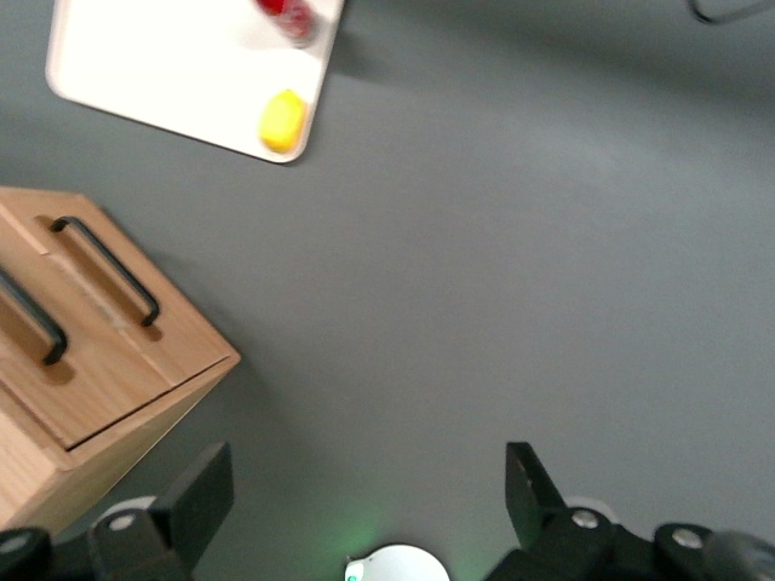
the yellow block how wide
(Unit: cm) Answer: 5.2 cm
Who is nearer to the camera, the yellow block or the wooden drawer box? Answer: the wooden drawer box
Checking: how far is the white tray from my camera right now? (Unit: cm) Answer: 64.1 cm
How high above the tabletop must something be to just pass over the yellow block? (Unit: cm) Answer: 3.9 cm
